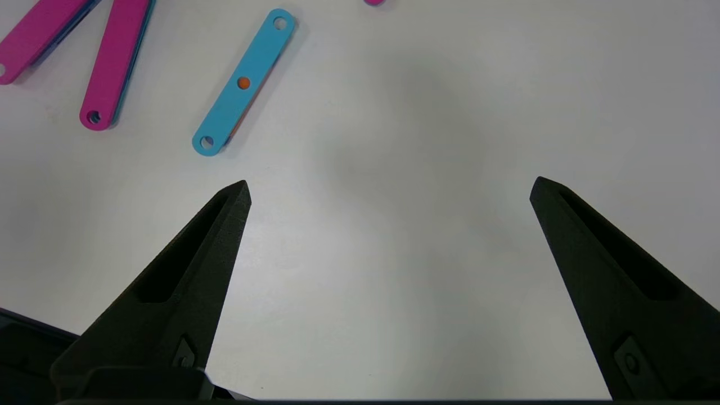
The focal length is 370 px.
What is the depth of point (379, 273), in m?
0.295
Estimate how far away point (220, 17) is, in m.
0.269
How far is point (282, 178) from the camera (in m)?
0.282
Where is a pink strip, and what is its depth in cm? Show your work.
Pixel: (124, 28)
Endpoints: (97, 57), (130, 67)
Size in pixels = sqrt((130 - 97)^2 + (67 - 57)^2) = 34 px
Physical size ≈ 2.3 cm
Depth = focal length * physical size / size in pixels = 370 * 2.3 / 34 = 25.0 cm
